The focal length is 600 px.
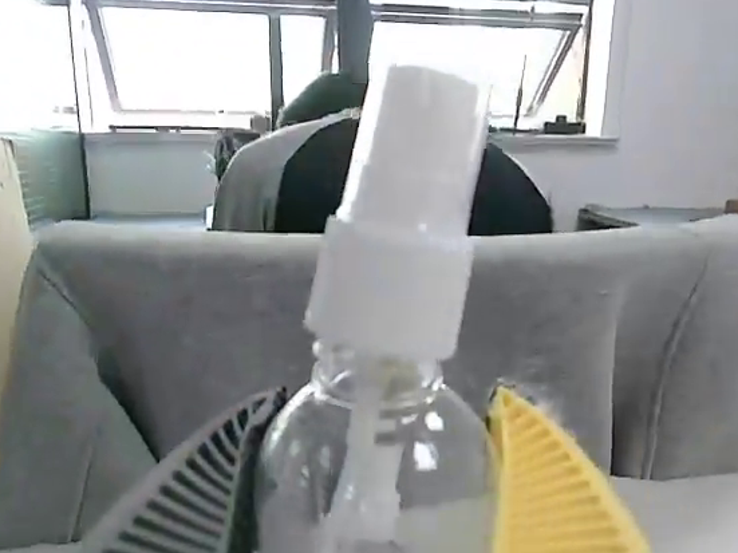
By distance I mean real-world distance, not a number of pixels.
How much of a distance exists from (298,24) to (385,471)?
2311 mm

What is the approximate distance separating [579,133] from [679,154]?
48.1 centimetres

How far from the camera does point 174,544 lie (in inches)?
4.30

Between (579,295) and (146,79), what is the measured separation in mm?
2124

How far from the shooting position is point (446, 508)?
0.122m

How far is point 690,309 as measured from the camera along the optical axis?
440 mm

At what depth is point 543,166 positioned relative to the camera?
2.532 m

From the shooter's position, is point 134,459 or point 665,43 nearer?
point 134,459

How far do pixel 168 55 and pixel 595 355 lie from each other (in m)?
2.126

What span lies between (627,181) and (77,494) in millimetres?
2651

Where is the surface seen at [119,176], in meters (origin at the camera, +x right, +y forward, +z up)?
(-0.909, 2.190, 0.367)

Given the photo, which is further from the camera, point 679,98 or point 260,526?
point 679,98

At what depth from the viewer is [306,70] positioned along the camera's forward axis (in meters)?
2.252

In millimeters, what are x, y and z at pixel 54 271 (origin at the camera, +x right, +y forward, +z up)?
(-178, 338, 3)

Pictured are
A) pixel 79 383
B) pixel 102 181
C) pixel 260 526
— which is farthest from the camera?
pixel 102 181

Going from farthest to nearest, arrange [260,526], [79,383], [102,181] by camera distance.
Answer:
[102,181] → [79,383] → [260,526]

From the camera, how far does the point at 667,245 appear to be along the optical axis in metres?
0.429

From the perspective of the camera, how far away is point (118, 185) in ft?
7.203

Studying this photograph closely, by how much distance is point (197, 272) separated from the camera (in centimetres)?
35.7

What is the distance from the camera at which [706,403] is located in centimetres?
44.8

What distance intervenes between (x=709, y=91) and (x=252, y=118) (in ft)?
6.215

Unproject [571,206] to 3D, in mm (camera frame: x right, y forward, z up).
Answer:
(864, 2611, 298)

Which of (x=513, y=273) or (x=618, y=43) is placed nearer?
(x=513, y=273)
